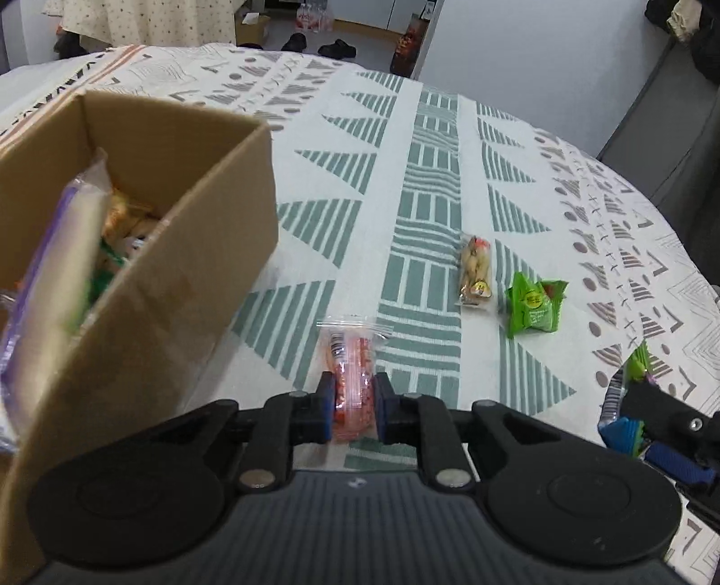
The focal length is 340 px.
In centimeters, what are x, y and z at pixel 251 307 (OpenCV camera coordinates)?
(-5.8, 0.4, 18.1)

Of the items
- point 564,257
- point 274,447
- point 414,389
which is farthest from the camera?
point 564,257

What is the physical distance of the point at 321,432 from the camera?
9.6 centimetres

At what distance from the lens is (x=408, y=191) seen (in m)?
0.269

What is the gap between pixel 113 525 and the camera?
3.6cm

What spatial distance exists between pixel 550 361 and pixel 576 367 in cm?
2.8

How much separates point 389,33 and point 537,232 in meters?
2.410

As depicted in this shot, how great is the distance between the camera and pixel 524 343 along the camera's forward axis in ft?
0.669

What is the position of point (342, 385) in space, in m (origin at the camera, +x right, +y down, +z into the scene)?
(-0.006, 0.036, 0.138)

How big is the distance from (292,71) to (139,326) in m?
0.439

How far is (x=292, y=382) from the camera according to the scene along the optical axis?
16.2 cm

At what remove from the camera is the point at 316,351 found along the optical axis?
0.572ft

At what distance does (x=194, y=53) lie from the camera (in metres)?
0.385

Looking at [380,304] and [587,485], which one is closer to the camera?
[587,485]

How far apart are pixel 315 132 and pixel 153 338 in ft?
0.880

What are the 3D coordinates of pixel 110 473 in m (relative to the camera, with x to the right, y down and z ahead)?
(-0.052, 0.037, 0.049)

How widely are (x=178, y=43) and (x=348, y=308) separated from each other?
0.774 m

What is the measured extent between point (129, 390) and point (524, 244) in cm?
28.7

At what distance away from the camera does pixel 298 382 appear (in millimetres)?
162

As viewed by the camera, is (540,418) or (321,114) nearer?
(540,418)

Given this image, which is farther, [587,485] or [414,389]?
[414,389]

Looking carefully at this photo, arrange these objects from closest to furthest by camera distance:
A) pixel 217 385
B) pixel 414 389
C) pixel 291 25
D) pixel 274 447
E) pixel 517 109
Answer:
pixel 274 447, pixel 217 385, pixel 414 389, pixel 517 109, pixel 291 25

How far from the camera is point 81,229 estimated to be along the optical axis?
100 mm
